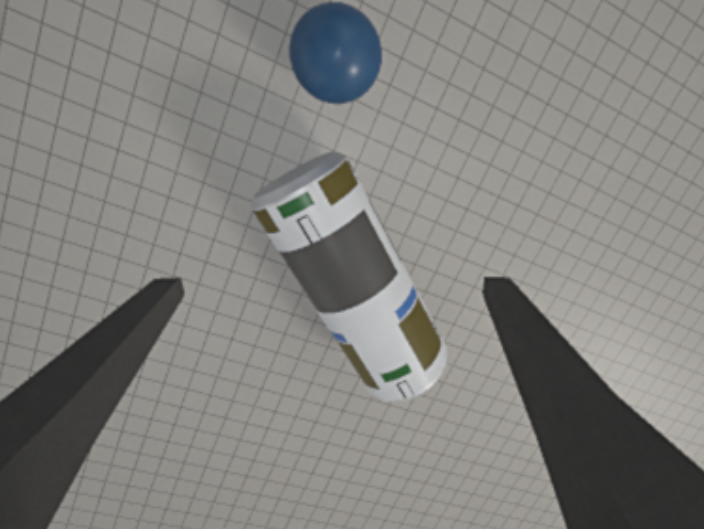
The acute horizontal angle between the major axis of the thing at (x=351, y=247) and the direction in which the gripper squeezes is 63°.
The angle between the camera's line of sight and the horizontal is 69°.
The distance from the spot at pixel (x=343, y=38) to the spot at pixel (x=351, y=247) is 9 cm.
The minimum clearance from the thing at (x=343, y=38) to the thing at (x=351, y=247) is 2 cm.
